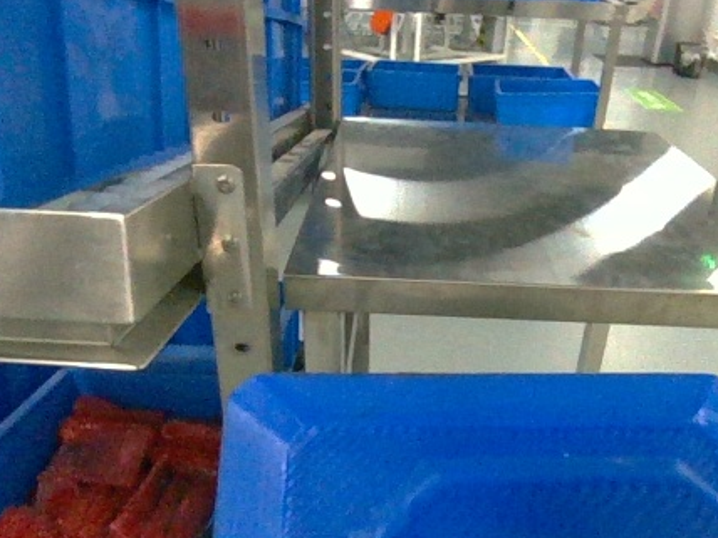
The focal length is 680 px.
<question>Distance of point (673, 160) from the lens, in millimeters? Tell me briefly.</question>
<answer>About 1022 millimetres from the camera.</answer>
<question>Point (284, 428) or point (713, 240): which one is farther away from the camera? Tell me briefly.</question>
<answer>It's point (713, 240).</answer>
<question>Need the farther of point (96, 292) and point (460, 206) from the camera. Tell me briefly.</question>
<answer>Farther: point (460, 206)</answer>
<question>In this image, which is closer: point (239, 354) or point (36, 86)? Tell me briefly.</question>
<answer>Should be point (36, 86).</answer>
